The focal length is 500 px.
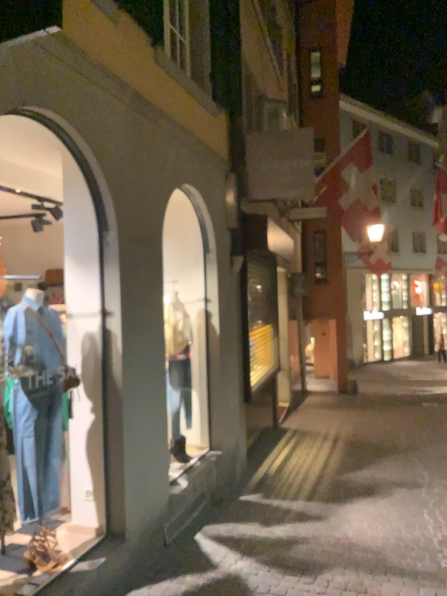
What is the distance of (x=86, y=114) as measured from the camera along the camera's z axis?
3039 millimetres

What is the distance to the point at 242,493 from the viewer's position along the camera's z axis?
15.9ft

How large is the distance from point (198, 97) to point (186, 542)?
3941mm

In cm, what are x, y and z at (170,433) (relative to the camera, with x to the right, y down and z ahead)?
(-43, 116, 413)

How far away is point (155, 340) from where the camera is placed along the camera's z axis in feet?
12.0

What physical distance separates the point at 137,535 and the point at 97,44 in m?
3.22

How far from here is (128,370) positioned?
11.1 feet

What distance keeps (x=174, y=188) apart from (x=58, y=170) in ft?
3.34

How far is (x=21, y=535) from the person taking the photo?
286cm

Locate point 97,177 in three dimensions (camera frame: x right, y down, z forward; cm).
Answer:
(-80, -74, 324)

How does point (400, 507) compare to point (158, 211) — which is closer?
point (158, 211)

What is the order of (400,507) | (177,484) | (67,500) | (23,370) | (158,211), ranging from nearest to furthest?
(23,370) < (67,500) < (158,211) < (177,484) < (400,507)

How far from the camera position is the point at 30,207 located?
4.17 m

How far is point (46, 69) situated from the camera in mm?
2660

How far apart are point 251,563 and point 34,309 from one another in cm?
228

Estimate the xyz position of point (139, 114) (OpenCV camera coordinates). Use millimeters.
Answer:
(-604, -1293, 3668)

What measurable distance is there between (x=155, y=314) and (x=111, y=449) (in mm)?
967

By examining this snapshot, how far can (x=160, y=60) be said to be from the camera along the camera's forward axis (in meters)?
4.08

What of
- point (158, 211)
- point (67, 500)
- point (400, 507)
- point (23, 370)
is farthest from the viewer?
point (400, 507)

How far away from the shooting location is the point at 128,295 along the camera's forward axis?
3.41m

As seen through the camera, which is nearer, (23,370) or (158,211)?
(23,370)

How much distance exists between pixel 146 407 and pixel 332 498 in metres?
2.32

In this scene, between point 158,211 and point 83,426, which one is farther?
point 158,211
